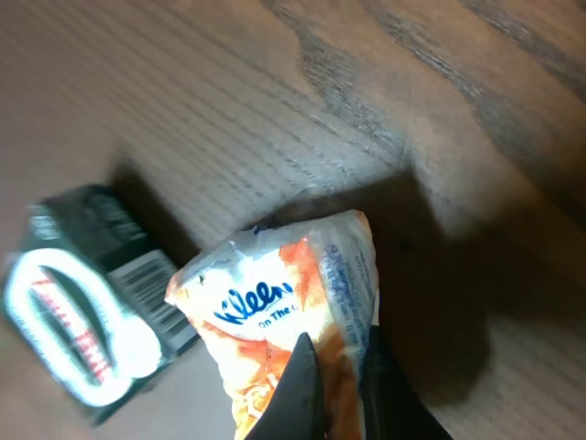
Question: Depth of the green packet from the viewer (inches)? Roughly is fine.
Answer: 5 inches

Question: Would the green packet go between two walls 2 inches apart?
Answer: no

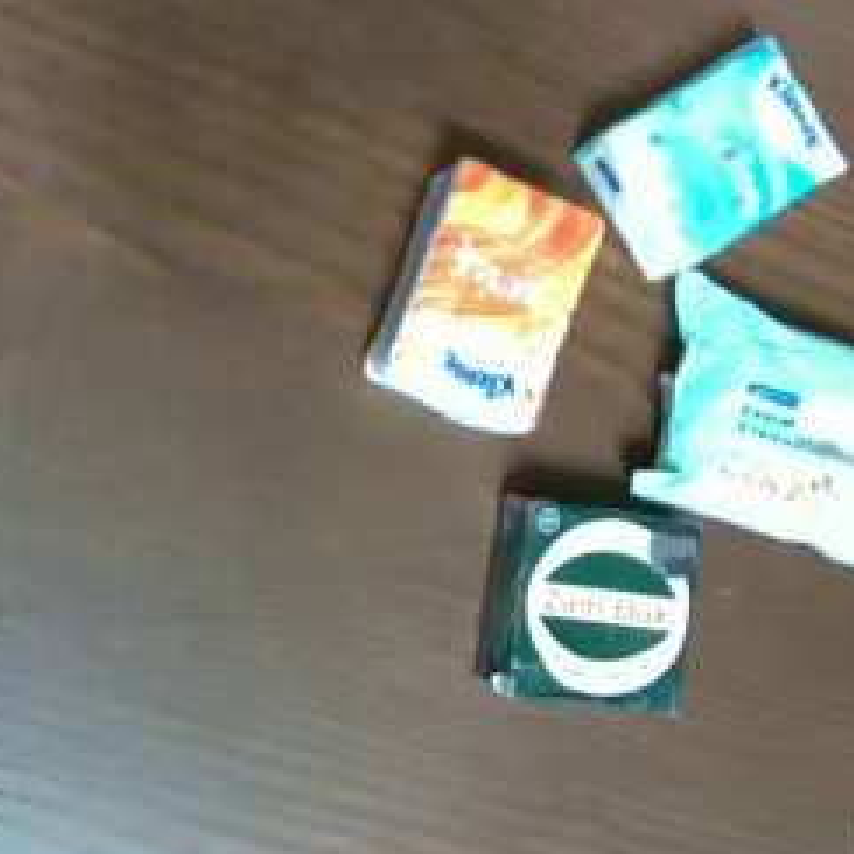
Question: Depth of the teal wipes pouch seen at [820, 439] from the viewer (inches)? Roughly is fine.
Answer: 15 inches

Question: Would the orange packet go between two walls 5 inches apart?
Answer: yes

